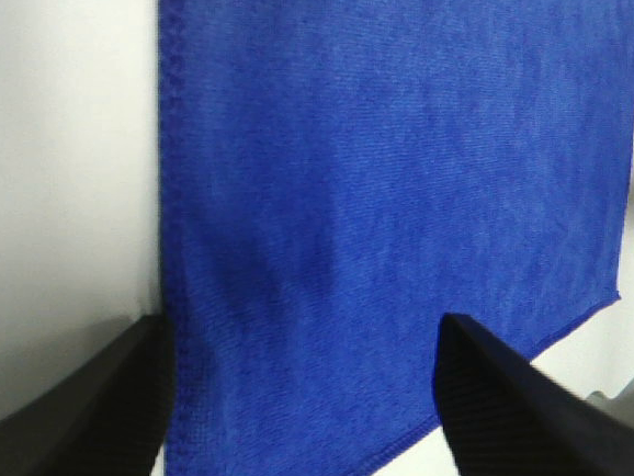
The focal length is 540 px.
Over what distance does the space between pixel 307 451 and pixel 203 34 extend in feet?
0.39

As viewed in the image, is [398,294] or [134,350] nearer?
[134,350]

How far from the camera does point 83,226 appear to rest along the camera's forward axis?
104 millimetres

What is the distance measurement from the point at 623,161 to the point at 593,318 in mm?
98

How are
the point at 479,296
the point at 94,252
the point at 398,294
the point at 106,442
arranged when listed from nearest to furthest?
the point at 106,442 → the point at 94,252 → the point at 398,294 → the point at 479,296

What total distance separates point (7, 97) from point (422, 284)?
14.2 centimetres

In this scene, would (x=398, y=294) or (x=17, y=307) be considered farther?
(x=398, y=294)

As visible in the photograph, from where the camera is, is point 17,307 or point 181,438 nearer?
point 17,307

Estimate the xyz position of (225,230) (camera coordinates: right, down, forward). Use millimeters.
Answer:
(-22, -2, 127)

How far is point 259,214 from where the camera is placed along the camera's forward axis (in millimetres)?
134

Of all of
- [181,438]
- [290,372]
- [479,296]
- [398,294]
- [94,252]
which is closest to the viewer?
[94,252]

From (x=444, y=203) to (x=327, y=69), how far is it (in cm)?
7.5

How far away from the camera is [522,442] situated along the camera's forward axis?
0.272 ft

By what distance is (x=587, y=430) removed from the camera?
78 mm

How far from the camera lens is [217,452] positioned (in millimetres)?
136

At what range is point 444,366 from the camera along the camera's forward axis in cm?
11.5

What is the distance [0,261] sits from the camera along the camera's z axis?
95 millimetres

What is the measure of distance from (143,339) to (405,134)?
10.6 centimetres

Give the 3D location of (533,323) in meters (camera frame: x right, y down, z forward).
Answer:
(0.105, 0.041, 0.271)

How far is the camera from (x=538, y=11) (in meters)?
0.23

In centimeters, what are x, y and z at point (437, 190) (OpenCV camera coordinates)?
(4.2, -1.7, 19.1)

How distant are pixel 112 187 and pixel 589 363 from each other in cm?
33.4

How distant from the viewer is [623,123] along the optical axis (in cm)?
32.5
